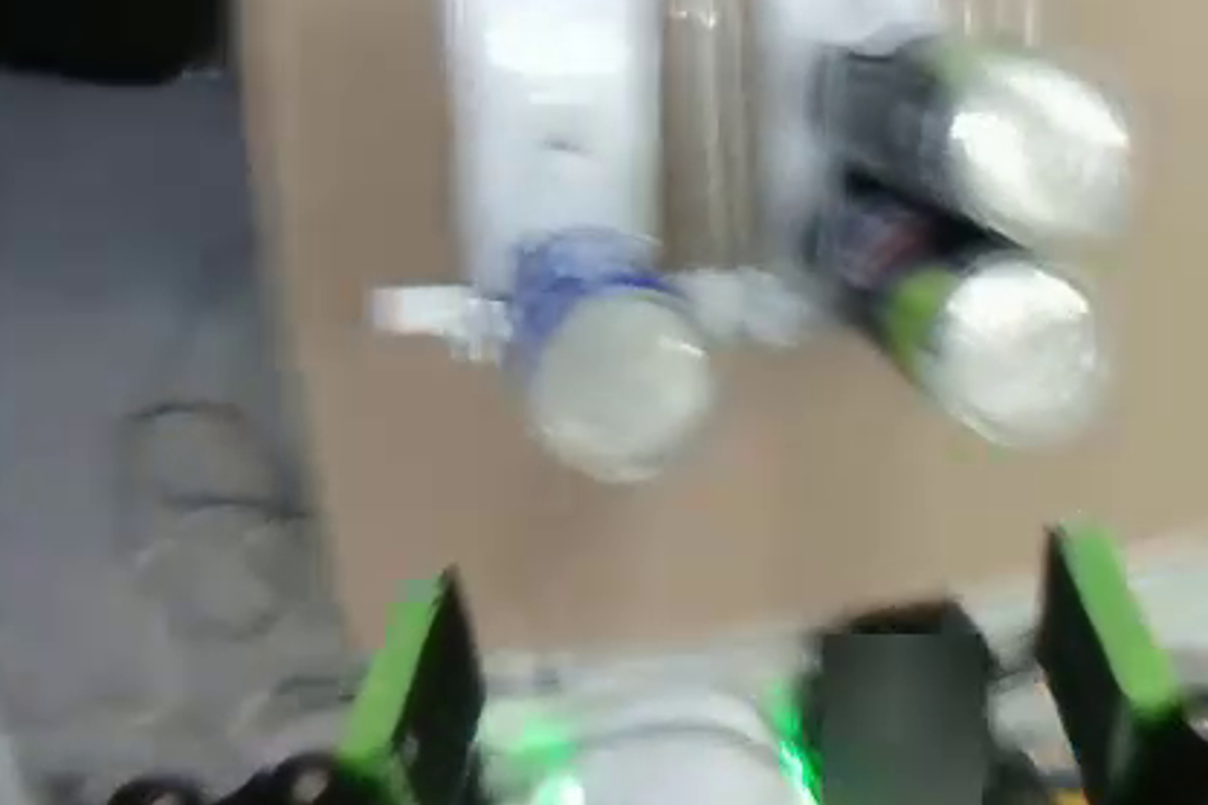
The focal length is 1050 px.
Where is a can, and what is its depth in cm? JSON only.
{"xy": [609, 348], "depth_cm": 26.8}
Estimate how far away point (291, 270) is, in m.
0.380
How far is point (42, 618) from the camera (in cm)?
125.0
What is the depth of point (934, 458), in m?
0.464
